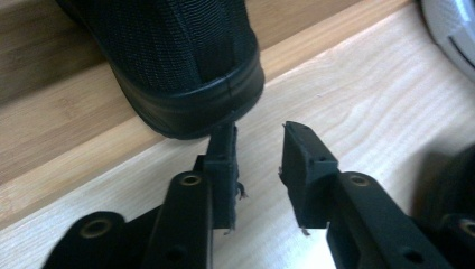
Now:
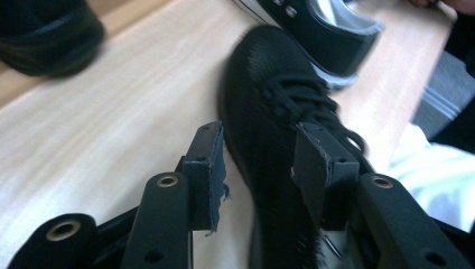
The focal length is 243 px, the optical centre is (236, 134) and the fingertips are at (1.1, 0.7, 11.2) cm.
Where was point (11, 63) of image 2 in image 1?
[141, 115]
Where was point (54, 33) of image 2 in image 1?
[208, 93]
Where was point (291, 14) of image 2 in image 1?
out of view
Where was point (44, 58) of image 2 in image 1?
[183, 123]
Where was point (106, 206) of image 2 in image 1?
out of view
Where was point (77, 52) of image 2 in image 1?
[229, 118]
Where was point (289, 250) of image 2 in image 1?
out of view
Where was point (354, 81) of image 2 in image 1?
out of view
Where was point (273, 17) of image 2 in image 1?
out of view
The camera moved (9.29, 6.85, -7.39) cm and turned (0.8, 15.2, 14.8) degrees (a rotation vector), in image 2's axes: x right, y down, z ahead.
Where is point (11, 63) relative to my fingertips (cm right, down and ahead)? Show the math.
Match in image 1: (141, 115)
Lens distortion: small
Corrected for the turn = (141, 115) rotated by (-0.8, -15.2, -14.8) degrees = (55, 154)
Parallax in y = 154 - 63 = 91 px
Pixels from centre = 154 - 134 = 20 px
Depth = (focal length * move down - pixels from centre * move ahead) / parallax = (243 * 6.85 - 20 * (-7.39)) / 91 = (1664.55 - (-147.8)) / 91 = 1812.35 / 91 = 19.9 cm
Right of the camera = (x - centre x) * depth / focal length = (11 - 236) * 19.9 / 243 = -18.4 cm
Down from the camera = (y - centre y) * depth / focal length = (63 - 134) * 19.9 / 243 = -5.8 cm
Offset = (right, down, depth) - fingertips = (-18.4, -5.8, 19.9) - (1.1, 0.7, 11.2) = (-19.5, -6.5, 8.7) cm
Between the fingers? no
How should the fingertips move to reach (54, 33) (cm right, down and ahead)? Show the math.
Match in image 1: (208, 93)
Lens distortion: small
Corrected for the turn = (208, 93) rotated by (-0.8, -15.2, -14.8) degrees = (130, 111)
Parallax in y = 111 - 33 = 78 px
Pixels from centre = 111 - 134 = -23 px
Depth = (focal length * move down - pixels from centre * move ahead) / parallax = (243 * 6.85 - (-23) * (-7.39)) / 78 = (1664.55 - 169.97) / 78 = 1494.58 / 78 = 19.2 cm
Right of the camera: about -14.6 cm
Down from the camera: about -8.0 cm
Offset = (right, down, depth) - fingertips = (-14.6, -8.0, 19.2) - (1.1, 0.7, 11.2) = (-15.7, -8.7, 8.0) cm
Between the fingers? no
